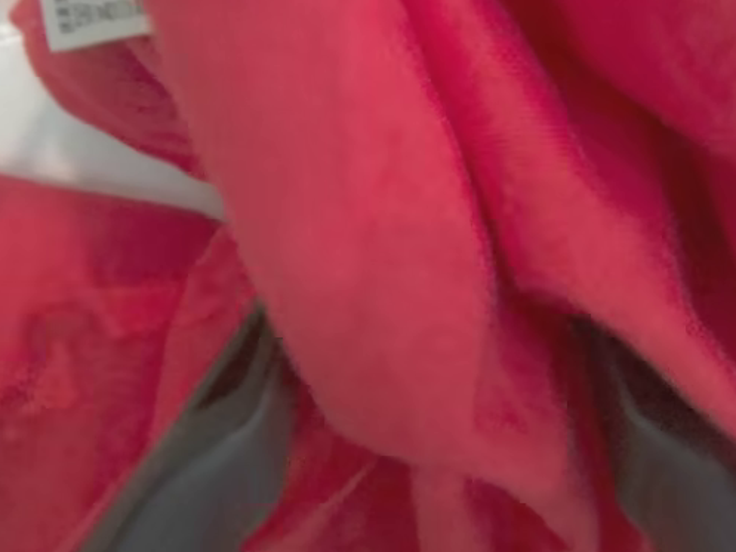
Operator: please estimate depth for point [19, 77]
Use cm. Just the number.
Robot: 14.5
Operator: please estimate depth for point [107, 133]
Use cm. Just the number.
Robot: 15.2
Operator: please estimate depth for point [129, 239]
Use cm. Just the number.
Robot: 15.6
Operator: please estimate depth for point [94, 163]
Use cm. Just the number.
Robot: 15.7
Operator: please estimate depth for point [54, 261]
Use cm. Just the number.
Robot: 15.4
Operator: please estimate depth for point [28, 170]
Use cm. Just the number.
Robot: 15.3
